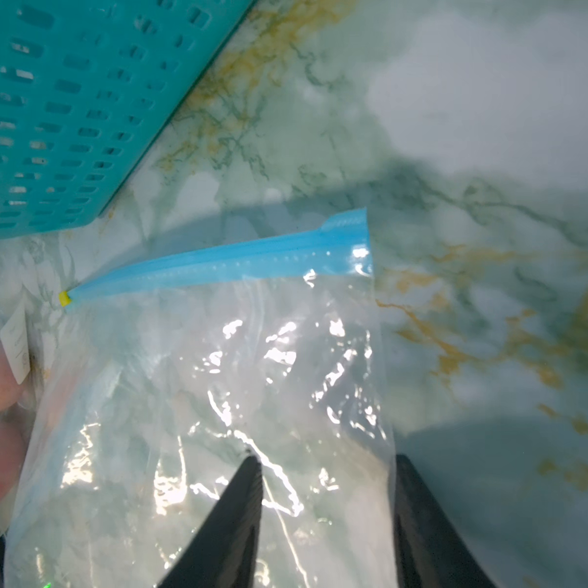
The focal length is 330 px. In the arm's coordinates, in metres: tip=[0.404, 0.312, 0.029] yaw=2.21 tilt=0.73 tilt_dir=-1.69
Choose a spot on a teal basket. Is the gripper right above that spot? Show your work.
Teal basket: pixel (1, 107)
Spot straight below the gripper: (344, 452)
Error right in the image ≈ -0.094 m
Error up in the image ≈ 0.105 m
Image right, in the arm's axes = (cos(yaw), sin(yaw)) = (cos(2.21), sin(2.21)) = (-0.597, 0.803)
Image up, in the arm's axes = (-sin(yaw), cos(yaw)) = (-0.803, -0.597)
Move = error right × image right + error up × image up = -0.094 × (-0.597, 0.803) + 0.105 × (-0.803, -0.597) = (-0.028, -0.138) m
Target = tip + move = (0.404, 0.312) + (-0.028, -0.138) = (0.376, 0.174) m
Distance to move = √((-0.028)² + (-0.138)²) = 0.141 m
Lined up (within 0.02 m)? 0.141 ≥ 0.02, so no
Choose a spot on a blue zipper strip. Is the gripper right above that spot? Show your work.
Blue zipper strip: pixel (331, 250)
Spot straight below the gripper: (344, 452)
Error right in the image ≈ 0.001 m
Error up in the image ≈ 0.062 m
Image right, in the arm's axes = (cos(yaw), sin(yaw)) = (cos(2.21), sin(2.21)) = (-0.597, 0.803)
Image up, in the arm's axes = (-sin(yaw), cos(yaw)) = (-0.803, -0.597)
Move = error right × image right + error up × image up = 0.001 × (-0.597, 0.803) + 0.062 × (-0.803, -0.597) = (-0.050, -0.036) m
Target = tip + move = (0.404, 0.312) + (-0.050, -0.036) = (0.354, 0.276) m
Distance to move = √((-0.050)² + (-0.036)²) = 0.062 m
Lined up (within 0.02 m)? 0.062 ≥ 0.02, so no
